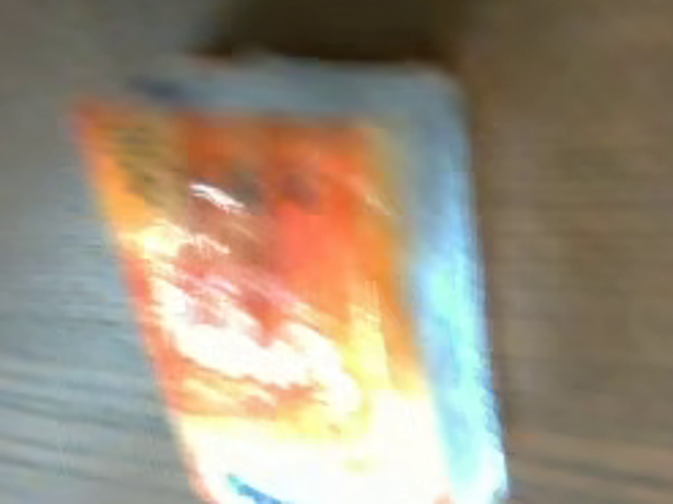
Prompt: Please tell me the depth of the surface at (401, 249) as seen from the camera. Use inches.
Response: 4.3 in

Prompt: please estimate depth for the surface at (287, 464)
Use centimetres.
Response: 13.2 cm

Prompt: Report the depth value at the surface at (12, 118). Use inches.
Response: 6.8 in

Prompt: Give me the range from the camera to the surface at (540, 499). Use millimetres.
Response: 153 mm

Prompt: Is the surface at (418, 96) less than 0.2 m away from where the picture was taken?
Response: yes

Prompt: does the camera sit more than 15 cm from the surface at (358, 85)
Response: no

